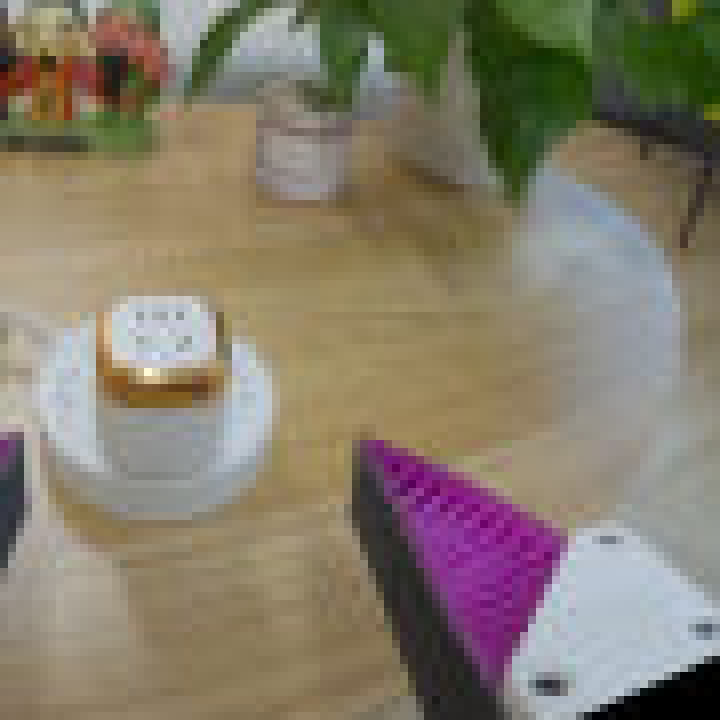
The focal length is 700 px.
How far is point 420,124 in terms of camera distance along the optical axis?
0.534 meters

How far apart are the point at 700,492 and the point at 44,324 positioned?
982 millimetres

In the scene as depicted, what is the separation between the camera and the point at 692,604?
0.096 metres

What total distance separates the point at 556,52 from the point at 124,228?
11.26 inches

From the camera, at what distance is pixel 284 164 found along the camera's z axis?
46.9 centimetres

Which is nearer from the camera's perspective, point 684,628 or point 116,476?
point 684,628

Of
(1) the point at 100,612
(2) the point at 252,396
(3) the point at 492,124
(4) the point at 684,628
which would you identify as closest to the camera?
(4) the point at 684,628

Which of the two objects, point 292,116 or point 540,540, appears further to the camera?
point 292,116

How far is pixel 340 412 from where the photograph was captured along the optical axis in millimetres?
336

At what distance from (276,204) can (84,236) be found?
14.0 centimetres

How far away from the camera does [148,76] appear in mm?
473

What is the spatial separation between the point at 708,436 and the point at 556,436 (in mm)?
883

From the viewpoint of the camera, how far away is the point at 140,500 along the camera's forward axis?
0.254 m

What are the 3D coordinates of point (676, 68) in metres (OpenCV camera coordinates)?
(0.208, -0.163, 0.380)

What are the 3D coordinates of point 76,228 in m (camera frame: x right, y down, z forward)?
(-0.179, -0.081, 0.413)

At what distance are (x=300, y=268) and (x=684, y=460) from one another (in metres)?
0.854

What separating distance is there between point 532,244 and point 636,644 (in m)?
0.436

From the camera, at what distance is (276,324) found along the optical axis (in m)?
0.378

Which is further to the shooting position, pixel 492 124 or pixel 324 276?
pixel 324 276

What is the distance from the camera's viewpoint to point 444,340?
39.4 centimetres

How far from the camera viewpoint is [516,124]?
34.3 cm

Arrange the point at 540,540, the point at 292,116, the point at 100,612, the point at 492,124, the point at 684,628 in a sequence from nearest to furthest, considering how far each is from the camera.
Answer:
1. the point at 684,628
2. the point at 540,540
3. the point at 100,612
4. the point at 492,124
5. the point at 292,116

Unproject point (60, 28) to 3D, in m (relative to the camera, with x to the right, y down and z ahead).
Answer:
(-0.221, -0.246, 0.447)
